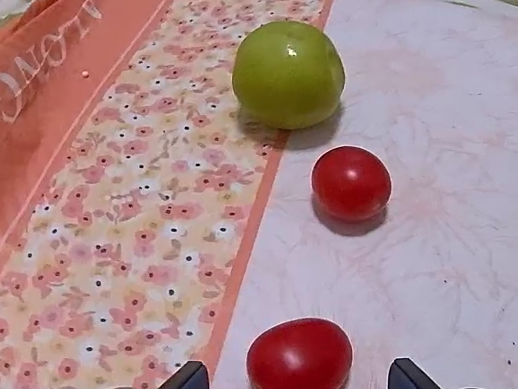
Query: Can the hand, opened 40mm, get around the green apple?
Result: No
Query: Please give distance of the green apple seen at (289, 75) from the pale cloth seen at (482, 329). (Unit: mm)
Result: 135
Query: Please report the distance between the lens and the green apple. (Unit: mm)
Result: 220
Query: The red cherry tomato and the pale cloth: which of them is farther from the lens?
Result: pale cloth
